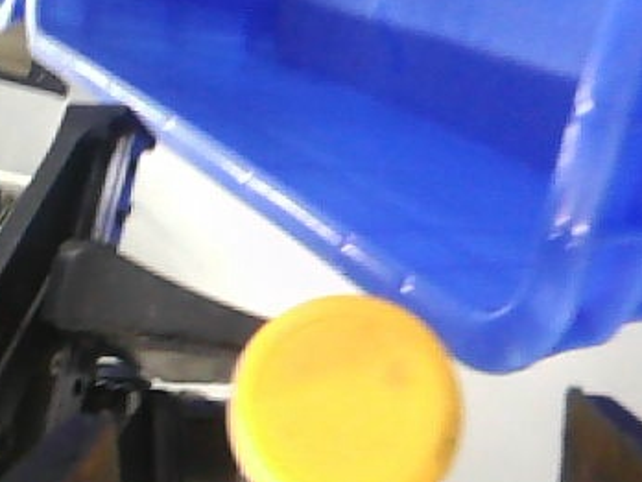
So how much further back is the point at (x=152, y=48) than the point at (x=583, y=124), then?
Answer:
34.9 cm.
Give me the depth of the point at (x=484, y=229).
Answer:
30.3 cm.
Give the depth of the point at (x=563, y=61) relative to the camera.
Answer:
40.7 cm.
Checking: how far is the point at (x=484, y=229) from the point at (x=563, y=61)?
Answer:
14.0 cm.
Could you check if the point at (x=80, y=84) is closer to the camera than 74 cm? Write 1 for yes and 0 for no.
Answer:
1
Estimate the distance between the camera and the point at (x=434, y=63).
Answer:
47.7 cm.
